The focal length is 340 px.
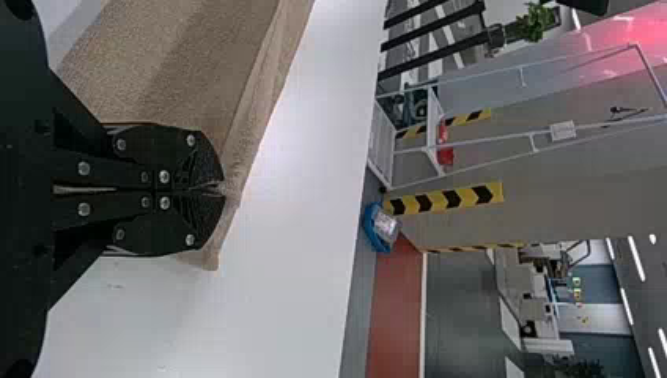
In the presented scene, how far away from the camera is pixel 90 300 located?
201 mm

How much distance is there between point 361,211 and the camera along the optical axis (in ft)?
7.21

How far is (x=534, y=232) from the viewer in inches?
92.51

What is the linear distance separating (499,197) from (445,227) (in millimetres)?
541

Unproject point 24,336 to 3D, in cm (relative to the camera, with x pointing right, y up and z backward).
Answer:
(-9.8, -4.7, -10.7)

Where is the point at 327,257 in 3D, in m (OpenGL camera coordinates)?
(-0.013, -0.084, -0.410)

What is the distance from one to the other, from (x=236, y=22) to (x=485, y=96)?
2426 millimetres

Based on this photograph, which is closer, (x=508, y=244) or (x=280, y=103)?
(x=280, y=103)

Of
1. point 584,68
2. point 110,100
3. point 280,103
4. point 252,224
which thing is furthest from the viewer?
point 584,68

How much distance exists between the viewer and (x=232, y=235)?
0.974 ft

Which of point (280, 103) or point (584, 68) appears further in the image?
point (584, 68)

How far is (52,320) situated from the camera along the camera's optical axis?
18.5cm

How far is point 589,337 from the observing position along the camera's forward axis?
36.142 feet

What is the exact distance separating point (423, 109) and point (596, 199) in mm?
1341

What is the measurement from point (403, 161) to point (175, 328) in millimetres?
2385

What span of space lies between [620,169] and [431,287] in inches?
72.30

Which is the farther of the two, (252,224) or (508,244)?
(508,244)

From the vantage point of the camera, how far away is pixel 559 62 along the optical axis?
2.11 metres

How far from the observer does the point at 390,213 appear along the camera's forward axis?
8.014ft

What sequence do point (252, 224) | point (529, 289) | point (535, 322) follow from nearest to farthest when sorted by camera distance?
point (252, 224) < point (529, 289) < point (535, 322)

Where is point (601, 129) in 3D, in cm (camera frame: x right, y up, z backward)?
(146.3, 32.0, -188.1)

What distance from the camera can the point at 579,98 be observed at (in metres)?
2.07

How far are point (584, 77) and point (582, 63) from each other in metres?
0.12
